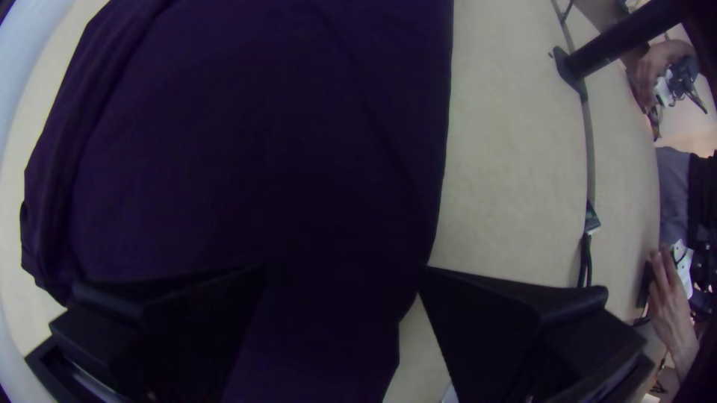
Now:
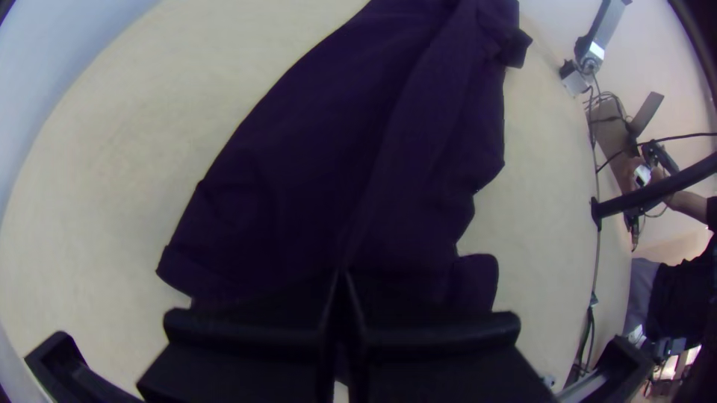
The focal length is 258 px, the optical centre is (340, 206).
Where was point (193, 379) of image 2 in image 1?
on the gripper
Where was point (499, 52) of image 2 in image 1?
out of view
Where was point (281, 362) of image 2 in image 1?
on the gripper
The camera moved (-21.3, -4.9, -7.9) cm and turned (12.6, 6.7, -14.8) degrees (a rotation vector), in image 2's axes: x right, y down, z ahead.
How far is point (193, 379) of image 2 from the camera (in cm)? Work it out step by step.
Match in image 1: it moves with the camera, so can't triangulate
Depth ~ 3.0 cm
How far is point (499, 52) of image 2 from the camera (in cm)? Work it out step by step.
Match in image 1: out of view, so can't triangulate
Depth ~ 27.9 cm
